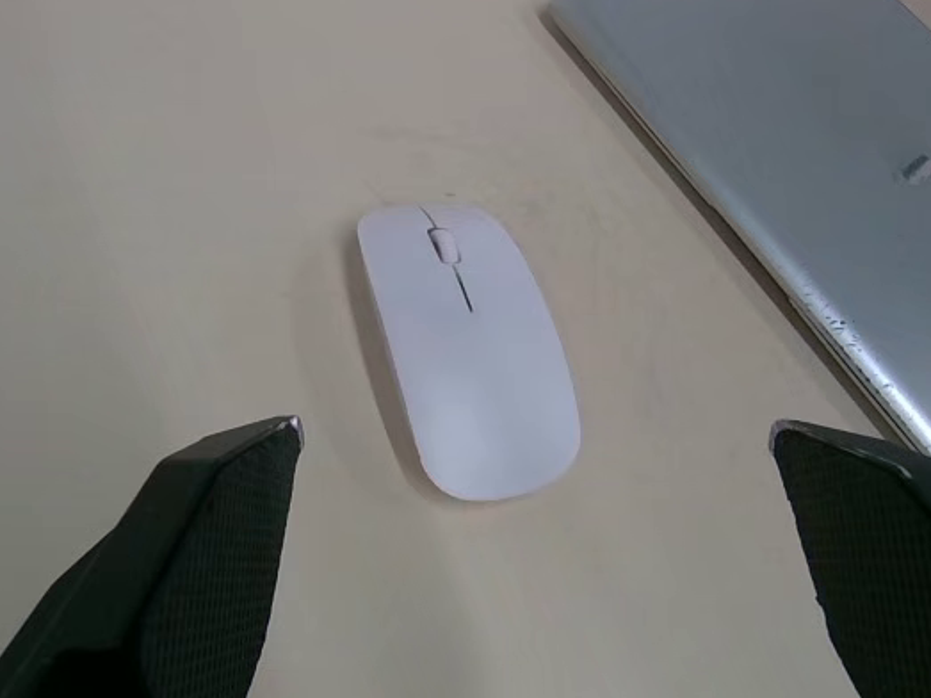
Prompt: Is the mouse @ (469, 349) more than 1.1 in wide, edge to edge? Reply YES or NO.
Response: YES

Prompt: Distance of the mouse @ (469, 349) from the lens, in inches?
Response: 8.6 in

